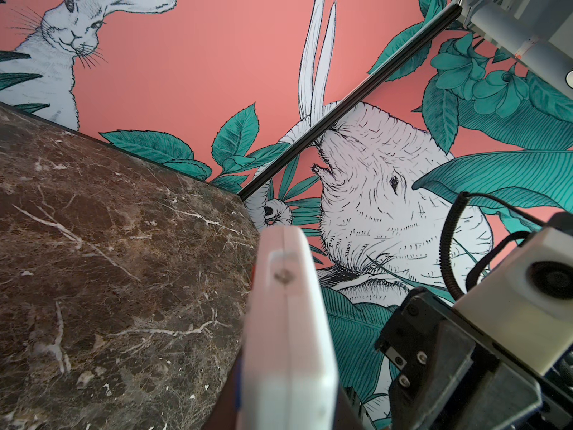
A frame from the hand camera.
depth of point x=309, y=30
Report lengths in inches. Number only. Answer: 22.9
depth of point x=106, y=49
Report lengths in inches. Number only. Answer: 15.2
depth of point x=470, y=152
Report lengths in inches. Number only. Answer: 28.9
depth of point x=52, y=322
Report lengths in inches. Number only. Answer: 9.8
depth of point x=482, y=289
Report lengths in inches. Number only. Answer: 6.3
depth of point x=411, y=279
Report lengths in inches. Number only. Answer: 29.8
